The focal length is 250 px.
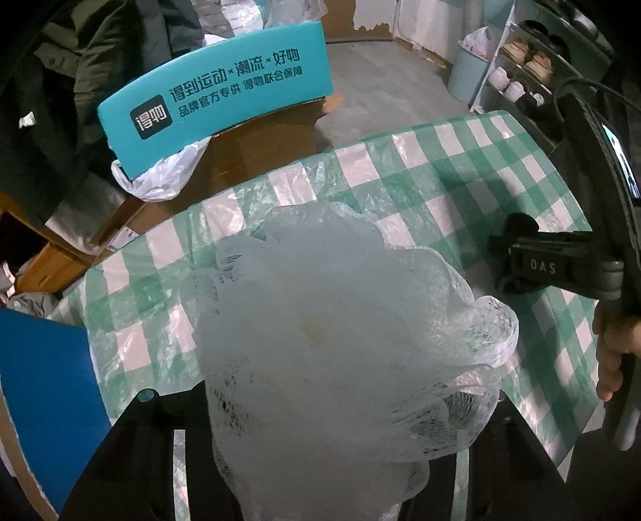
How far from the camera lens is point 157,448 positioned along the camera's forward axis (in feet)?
0.15

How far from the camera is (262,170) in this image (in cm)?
43.0

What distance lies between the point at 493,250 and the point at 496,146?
0.501 feet

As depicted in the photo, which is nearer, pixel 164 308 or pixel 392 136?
pixel 164 308

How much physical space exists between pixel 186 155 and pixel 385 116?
28.80 inches

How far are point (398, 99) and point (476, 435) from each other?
1.06 meters

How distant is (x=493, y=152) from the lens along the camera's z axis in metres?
0.21

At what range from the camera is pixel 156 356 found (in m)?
0.15

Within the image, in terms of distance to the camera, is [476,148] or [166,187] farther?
[166,187]

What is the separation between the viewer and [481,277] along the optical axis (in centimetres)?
18.3

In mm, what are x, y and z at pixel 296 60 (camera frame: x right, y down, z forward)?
(-33, -299, 254)

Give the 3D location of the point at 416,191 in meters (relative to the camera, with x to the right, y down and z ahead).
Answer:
(0.086, -0.069, 0.198)

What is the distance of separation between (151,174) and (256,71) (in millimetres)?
206

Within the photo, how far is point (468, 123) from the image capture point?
21.3 centimetres

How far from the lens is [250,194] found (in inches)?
7.10

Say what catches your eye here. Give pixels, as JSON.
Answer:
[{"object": "white mesh bath sponge", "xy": [344, 332]}]

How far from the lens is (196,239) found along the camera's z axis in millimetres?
172

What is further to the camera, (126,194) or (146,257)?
(126,194)
